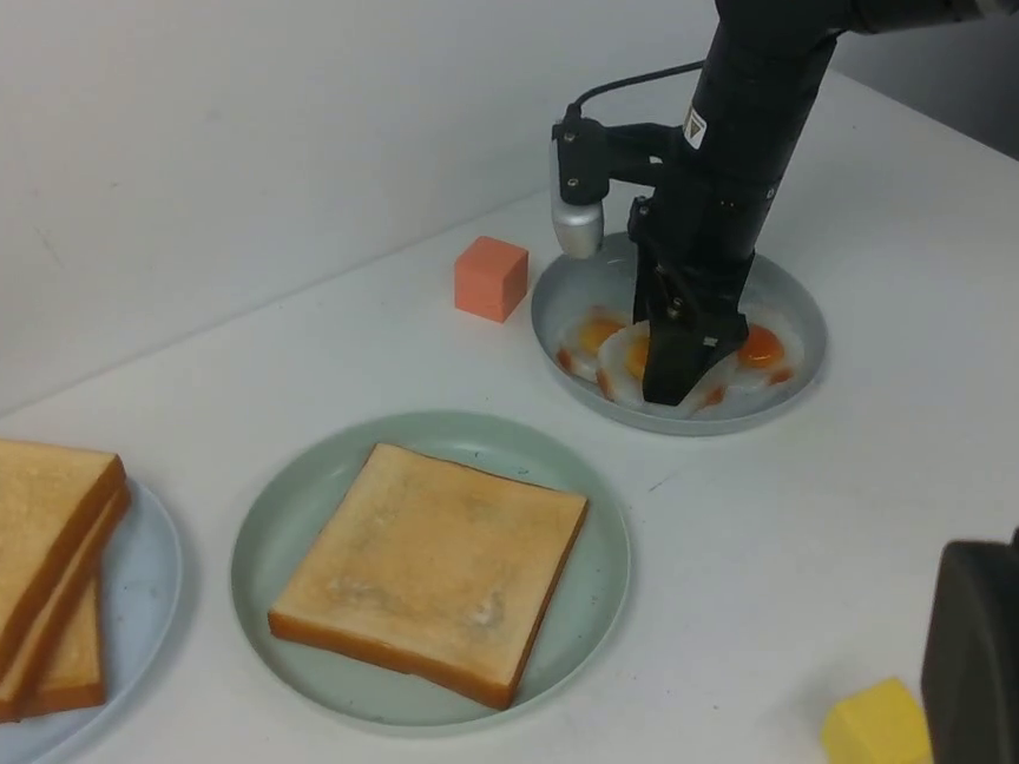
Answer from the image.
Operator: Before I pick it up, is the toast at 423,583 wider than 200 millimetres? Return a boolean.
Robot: False
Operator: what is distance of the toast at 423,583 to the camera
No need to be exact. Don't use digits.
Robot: Four hundred ninety-seven millimetres.
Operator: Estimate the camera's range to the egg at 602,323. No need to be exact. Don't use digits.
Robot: Six hundred seventy-one millimetres.
